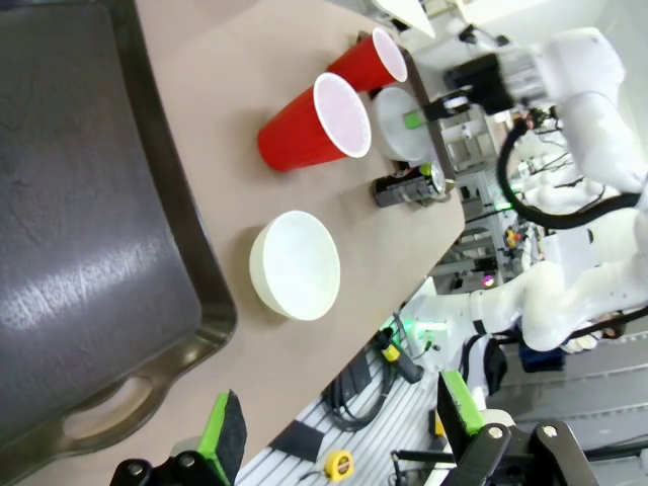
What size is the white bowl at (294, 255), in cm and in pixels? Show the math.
Physical span ~ 10.8 cm
Edges: (295, 211), (295, 318)
Span in pixels = 318 - 211 = 107 px
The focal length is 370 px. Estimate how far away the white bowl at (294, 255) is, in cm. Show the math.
Distance = focal length * physical span / span in pixels = 370 * 10.8 / 107 = 37.3 cm
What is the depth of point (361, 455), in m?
0.683
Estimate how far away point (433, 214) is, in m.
0.806
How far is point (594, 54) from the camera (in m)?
0.325
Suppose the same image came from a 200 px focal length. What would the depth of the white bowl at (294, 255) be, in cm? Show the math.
Distance = focal length * physical span / span in pixels = 200 * 10.8 / 107 = 20.2 cm
